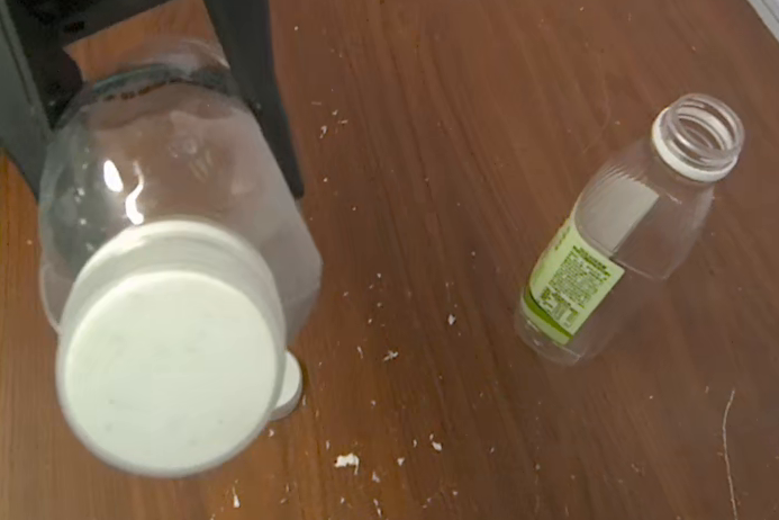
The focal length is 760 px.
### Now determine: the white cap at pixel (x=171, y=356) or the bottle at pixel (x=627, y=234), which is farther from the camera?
The bottle is the more distant one.

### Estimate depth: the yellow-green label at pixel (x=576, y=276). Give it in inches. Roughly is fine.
Roughly 17 inches.

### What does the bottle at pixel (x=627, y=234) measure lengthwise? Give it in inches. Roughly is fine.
I'd say 7 inches.

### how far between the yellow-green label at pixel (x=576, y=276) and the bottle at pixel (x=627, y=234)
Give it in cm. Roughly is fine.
approx 5 centimeters

